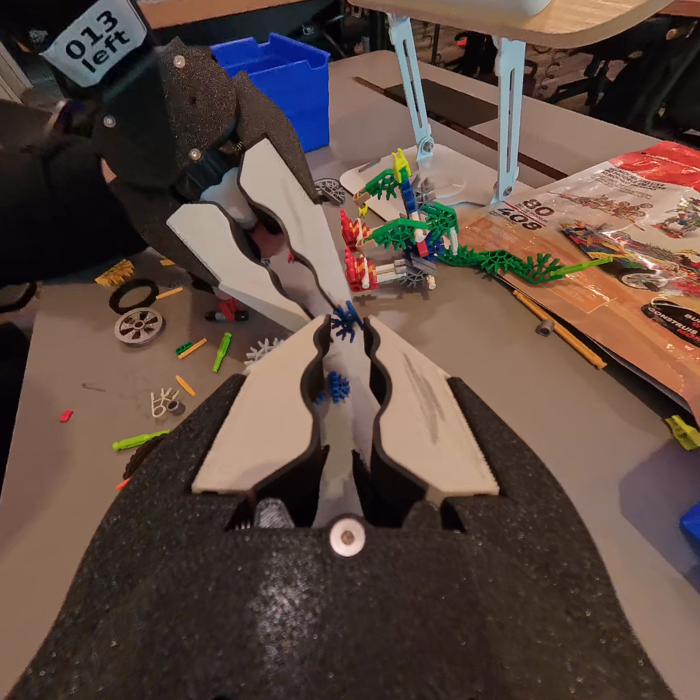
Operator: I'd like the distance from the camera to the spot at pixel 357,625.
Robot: 1.6 inches
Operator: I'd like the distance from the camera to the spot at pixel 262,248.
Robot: 8.1 inches
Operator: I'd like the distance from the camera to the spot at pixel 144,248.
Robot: 12.3 inches
